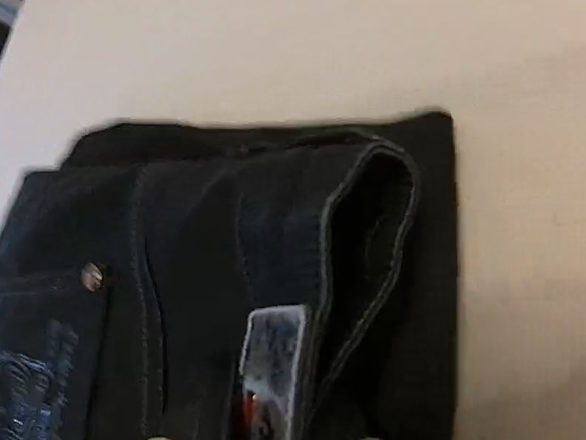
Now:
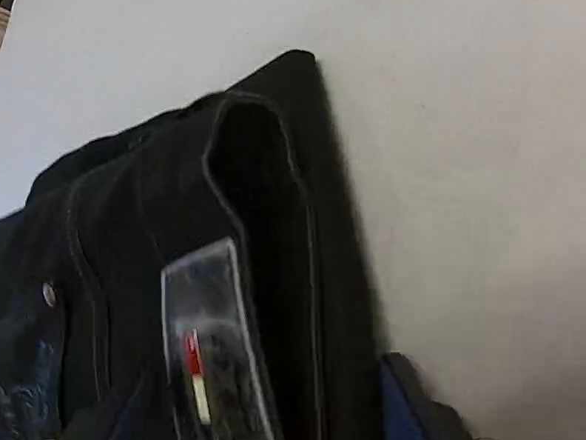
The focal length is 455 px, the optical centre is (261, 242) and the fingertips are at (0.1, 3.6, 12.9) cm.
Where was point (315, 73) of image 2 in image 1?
[451, 142]
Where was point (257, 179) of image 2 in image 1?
[358, 242]
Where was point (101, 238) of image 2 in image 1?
[172, 242]
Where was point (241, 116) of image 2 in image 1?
[375, 168]
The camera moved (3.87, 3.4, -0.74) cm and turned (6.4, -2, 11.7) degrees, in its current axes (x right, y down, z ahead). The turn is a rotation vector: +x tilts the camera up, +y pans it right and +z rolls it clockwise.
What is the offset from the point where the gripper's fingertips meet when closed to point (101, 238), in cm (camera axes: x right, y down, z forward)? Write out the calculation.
In image 1: (172, 242)
Lens distortion: small
Corrected for the turn = (172, 242) rotated by (-6.4, 2, -11.7) degrees = (195, 309)
Parallax in x = 195 - 101 = 94 px
Pixels from centre = 195 - 261 = -66 px
Depth = (focal length * move right - pixels from centre * move ahead) / parallax = (455 * 3.87 - (-66) * (-0.74)) / 94 = (1760.85 - 48.84) / 94 = 1712.01 / 94 = 18.2 cm
Right of the camera ~ -6.7 cm
Down from the camera ~ -0.2 cm
Offset = (right, down, depth) - fingertips = (-6.7, -0.2, 18.2) - (0.1, 3.6, 12.9) = (-6.8, -3.8, 5.3) cm
Is that point where the fingertips would close? no
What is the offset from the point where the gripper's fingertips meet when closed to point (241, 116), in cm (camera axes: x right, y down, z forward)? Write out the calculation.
In image 1: (375, 168)
Lens distortion: small
Corrected for the turn = (375, 168) rotated by (-6.4, 2, -11.7) degrees = (378, 196)
Parallax in x = 378 - 241 = 137 px
Pixels from centre = 378 - 261 = 117 px
Depth = (focal length * move right - pixels from centre * move ahead) / parallax = (455 * 3.87 - 117 * (-0.74)) / 137 = (1760.85 - (-86.58)) / 137 = 1847.43 / 137 = 13.5 cm
Right of the camera = (x - centre x) * depth / focal length = (241 - 261) * 13.5 / 455 = -0.6 cm
Down from the camera = (y - centre y) * depth / focal length = (116 - 242) * 13.5 / 455 = -3.7 cm
Offset = (right, down, depth) - fingertips = (-0.6, -3.7, 13.5) - (0.1, 3.6, 12.9) = (-0.7, -7.3, 0.6) cm
Is that point where the fingertips would close? no
